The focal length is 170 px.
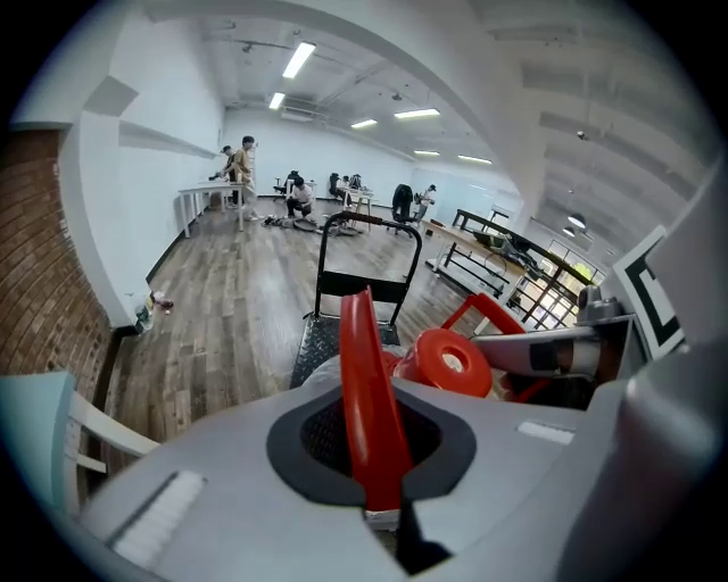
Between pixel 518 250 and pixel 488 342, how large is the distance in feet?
6.05

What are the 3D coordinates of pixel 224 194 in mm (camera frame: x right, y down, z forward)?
(-3211, -2249, 3039)

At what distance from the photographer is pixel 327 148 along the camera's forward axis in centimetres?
477.4

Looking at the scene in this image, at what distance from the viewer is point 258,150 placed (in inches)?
153.63

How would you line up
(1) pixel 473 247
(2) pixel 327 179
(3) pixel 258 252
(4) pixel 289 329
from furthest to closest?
(2) pixel 327 179 → (3) pixel 258 252 → (1) pixel 473 247 → (4) pixel 289 329

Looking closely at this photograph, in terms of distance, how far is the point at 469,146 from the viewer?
13.420 ft

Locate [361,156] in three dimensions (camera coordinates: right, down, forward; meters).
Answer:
(-0.039, -4.953, 5.321)

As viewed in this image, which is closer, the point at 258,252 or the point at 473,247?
the point at 473,247

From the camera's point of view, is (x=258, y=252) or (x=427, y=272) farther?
(x=427, y=272)

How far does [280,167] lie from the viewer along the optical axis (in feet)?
14.86

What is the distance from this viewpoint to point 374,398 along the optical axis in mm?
63

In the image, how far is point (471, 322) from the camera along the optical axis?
63.91 inches

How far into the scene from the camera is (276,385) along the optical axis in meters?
0.80

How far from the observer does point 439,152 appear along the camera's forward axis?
4.96 m

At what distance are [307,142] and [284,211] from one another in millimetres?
3055

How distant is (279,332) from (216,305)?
0.60m

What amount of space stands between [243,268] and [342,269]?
1.08 meters
